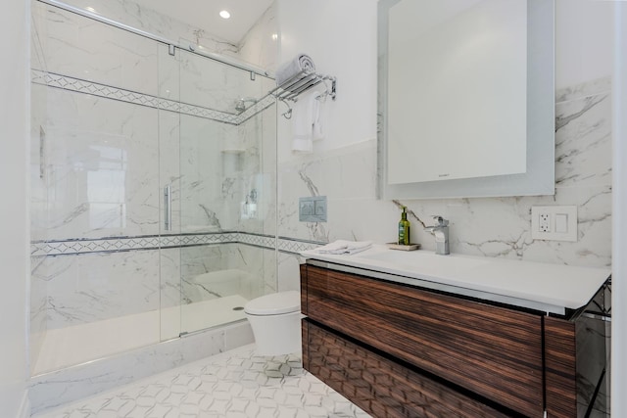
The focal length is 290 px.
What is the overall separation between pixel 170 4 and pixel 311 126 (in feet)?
6.01

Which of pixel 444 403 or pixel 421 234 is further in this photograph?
pixel 421 234

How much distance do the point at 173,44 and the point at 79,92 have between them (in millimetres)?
874

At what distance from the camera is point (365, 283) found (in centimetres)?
104

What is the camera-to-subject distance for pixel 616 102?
367 millimetres

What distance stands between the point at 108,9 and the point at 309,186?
227cm

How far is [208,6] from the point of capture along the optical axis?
2.62 meters

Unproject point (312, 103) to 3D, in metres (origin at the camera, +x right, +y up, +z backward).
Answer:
(-0.01, 0.72, -2.00)

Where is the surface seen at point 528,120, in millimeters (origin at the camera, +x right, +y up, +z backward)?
(772, 316, -1053)

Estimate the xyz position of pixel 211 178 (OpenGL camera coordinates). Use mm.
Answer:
(-833, 247, -2389)

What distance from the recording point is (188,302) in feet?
7.58

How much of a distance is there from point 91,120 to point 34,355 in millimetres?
1689

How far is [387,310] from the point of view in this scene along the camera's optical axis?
957 millimetres

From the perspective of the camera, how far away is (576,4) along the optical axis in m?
0.97

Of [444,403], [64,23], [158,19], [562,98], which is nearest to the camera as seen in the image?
[444,403]

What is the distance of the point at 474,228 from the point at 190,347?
6.34ft

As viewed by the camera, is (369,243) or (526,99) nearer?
(526,99)

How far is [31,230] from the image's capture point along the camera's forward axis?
5.95 feet

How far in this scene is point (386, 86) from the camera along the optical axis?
156 cm

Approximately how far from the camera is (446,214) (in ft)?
4.35

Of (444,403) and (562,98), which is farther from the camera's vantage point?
(562,98)

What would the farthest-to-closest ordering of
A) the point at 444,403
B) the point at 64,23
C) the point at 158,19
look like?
the point at 158,19 > the point at 64,23 > the point at 444,403

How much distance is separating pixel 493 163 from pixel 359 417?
4.40 ft
